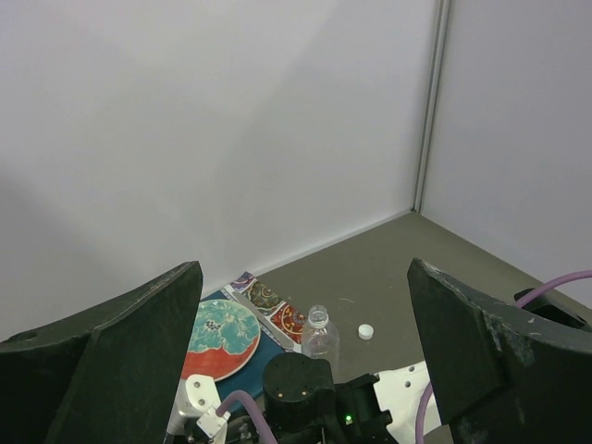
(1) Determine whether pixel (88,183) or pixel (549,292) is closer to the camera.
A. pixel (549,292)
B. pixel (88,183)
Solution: B. pixel (88,183)
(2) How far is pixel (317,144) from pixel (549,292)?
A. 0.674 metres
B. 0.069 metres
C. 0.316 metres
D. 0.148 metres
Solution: A. 0.674 metres
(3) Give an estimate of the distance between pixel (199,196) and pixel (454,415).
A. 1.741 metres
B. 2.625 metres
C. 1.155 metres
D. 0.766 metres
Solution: D. 0.766 metres
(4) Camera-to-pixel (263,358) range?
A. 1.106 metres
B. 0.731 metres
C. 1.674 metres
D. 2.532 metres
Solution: B. 0.731 metres
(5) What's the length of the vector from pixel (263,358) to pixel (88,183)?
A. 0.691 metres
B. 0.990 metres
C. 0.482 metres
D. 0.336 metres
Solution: C. 0.482 metres
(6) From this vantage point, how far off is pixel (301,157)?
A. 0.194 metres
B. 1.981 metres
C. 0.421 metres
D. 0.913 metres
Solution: D. 0.913 metres
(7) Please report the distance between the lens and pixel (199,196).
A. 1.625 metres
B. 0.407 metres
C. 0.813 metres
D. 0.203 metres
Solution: C. 0.813 metres
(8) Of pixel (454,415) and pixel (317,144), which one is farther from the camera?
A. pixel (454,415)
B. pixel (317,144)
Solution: B. pixel (317,144)
